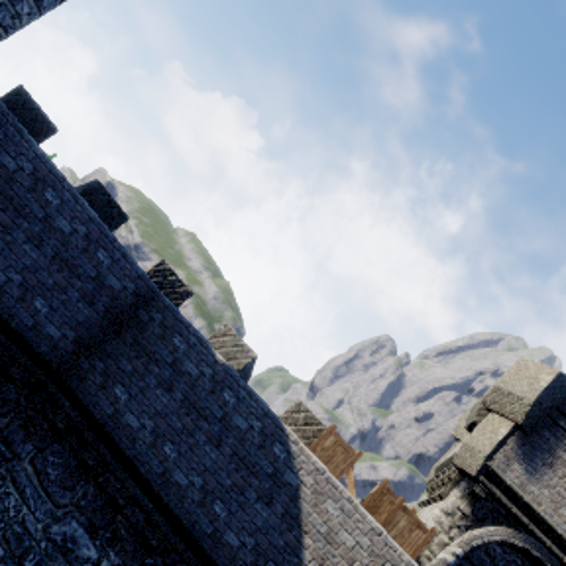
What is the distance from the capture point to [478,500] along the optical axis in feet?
51.9

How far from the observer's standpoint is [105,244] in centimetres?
1305

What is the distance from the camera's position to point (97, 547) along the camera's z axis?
12.3 m

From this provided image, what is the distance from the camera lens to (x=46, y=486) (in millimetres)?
12838

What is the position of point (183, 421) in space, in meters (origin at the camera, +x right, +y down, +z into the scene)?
(-1.89, 2.72, 12.64)

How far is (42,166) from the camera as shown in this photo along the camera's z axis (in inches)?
483

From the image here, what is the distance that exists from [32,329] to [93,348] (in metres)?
1.24

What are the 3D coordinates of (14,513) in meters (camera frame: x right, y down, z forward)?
(-5.11, 4.45, 12.68)

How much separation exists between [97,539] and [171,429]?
2438mm

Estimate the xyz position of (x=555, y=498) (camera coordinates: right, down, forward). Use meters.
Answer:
(6.89, 5.39, 15.44)

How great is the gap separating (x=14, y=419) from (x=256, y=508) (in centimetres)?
537

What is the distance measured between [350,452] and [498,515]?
13.5 feet

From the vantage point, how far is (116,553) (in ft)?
40.2

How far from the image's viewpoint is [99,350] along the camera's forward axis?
13327mm

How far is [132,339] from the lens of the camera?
1338cm

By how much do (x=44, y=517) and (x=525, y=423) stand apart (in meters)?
11.4

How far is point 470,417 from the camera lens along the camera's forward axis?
63.3 ft
